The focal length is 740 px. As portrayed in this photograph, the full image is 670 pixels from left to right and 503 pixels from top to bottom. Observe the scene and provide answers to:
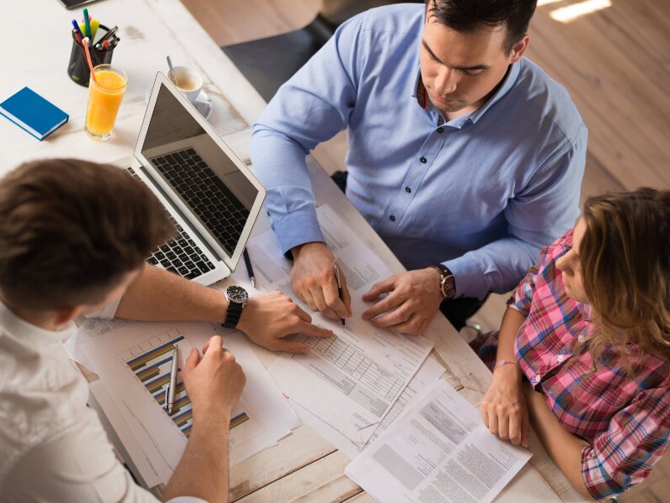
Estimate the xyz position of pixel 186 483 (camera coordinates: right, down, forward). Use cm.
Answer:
(-23, 36, 114)

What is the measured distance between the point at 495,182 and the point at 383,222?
0.32 metres

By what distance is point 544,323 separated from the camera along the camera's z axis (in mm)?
1515

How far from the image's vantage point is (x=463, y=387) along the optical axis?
1446 mm

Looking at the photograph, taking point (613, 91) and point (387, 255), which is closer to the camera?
point (387, 255)

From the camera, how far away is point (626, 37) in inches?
143

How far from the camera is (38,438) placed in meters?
0.93

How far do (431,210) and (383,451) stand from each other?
64cm

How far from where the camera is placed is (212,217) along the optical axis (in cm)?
146

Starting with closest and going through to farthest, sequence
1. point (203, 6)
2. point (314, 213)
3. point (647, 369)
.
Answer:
point (647, 369) < point (314, 213) < point (203, 6)

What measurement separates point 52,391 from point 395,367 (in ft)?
2.22

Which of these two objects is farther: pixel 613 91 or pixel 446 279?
pixel 613 91

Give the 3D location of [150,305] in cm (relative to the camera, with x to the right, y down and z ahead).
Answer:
(-33, 10, 134)

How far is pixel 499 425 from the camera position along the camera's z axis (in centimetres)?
138

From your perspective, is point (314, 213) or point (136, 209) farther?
point (314, 213)

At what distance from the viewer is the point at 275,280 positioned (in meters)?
1.51

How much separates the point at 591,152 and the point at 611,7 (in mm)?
1077

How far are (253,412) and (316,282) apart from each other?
0.29 metres

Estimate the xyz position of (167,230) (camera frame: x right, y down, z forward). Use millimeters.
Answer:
(-237, -30, 1051)

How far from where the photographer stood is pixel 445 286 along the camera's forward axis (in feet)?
5.34

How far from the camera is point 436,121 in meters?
1.64

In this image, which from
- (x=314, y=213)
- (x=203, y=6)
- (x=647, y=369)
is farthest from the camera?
(x=203, y=6)

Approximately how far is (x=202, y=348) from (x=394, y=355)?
372 millimetres
